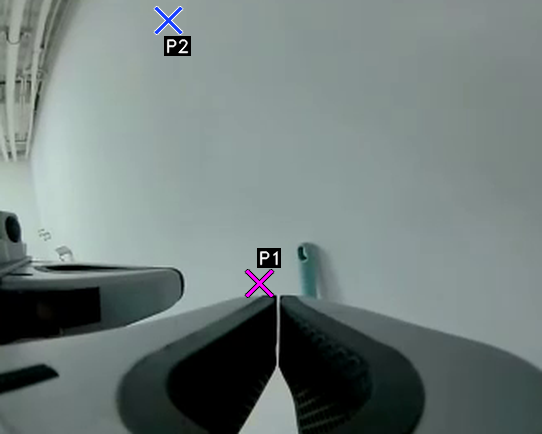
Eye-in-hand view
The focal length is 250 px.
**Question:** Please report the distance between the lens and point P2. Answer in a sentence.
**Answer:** In camera coordinates, point P2 has a depth of 44.0 centimetres.

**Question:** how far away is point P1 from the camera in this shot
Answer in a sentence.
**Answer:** The photo places point P1 at a depth of 44.0 centimetres.

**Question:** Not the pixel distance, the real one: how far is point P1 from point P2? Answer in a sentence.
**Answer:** A string stretched from point P1 to point P2 would measure 60.0 centimetres.

